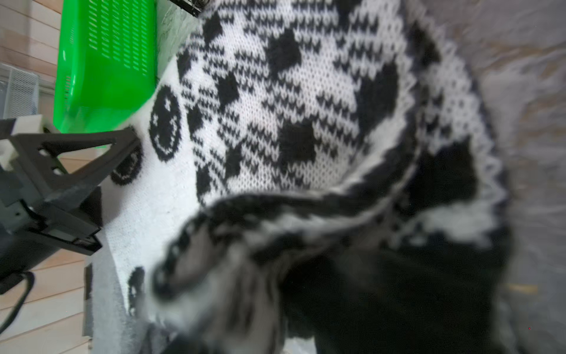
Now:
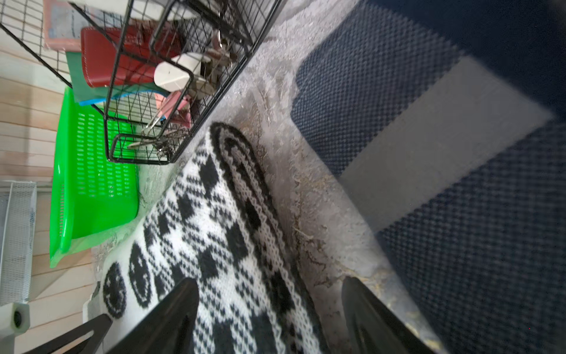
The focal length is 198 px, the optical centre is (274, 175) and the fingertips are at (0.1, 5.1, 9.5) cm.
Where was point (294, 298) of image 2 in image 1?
[444, 46]
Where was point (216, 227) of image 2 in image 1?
out of view
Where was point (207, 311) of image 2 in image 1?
[272, 115]
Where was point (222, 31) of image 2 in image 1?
out of view
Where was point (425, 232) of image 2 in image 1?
out of view
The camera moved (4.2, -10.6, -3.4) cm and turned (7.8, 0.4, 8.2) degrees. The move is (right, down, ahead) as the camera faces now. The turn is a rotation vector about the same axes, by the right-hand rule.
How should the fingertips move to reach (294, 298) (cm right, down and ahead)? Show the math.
In image 1: (444, 46)
Lens distortion: small
With the camera's turn undone = (444, 46) rotated by (-7.8, -0.4, -8.2) degrees = (412, 62)
Disparity in y = 62 - 298 = -236 px
Pixels from centre = 62 - 175 = -113 px
Depth = (focal length × move down - pixels from centre × move ahead) / disparity = (198 × (-10.6) - (-113) × (-3.4)) / (-236) = (-2098.8 - 384.2) / (-236) = -2483 / (-236) = 10.5 cm
Right of the camera ≈ 1.1 cm
Down from the camera ≈ 6.1 cm
Offset = (right, down, depth) - fingertips = (1.1, 6.1, 10.5) - (0.1, 5.1, 9.5) = (1.0, 1.0, 1.0) cm
Between the fingers? maybe
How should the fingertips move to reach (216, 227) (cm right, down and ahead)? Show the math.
In image 1: out of view, so can't triangulate
Estimated depth ≈ 13.2 cm
Right of the camera ≈ -3.9 cm
Down from the camera ≈ 3.2 cm
Offset = (right, down, depth) - fingertips = (-3.9, 3.2, 13.2) - (0.1, 5.1, 9.5) = (-4.0, -1.9, 3.7) cm
Between the fingers? no
